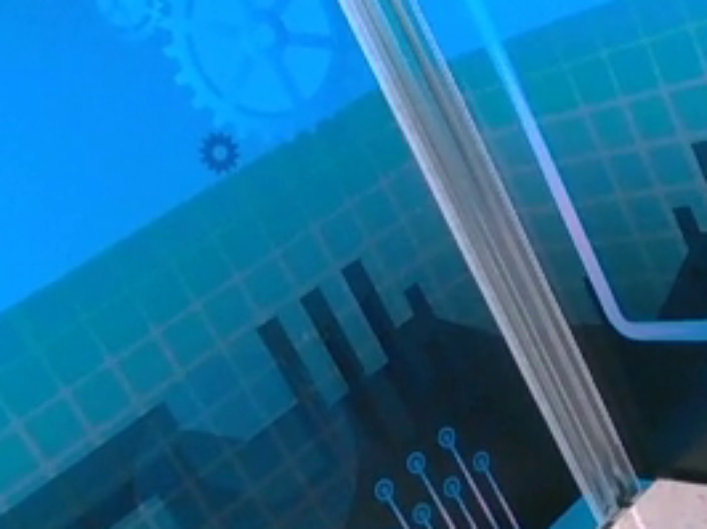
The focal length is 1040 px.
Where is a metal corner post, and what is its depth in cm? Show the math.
Pixel: (423, 160)
Opposite edges: (396, 120), (459, 91)
Size in the image = sqrt((459 - 396)^2 + (120 - 91)^2) = 69 px
Physical size: about 5.6 cm
Distance from the camera = focal length * physical size / size in the image = 1040 * 5.6 / 69 = 84.4 cm
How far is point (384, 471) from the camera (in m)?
0.847
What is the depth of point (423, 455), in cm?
86.9
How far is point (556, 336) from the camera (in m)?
0.914
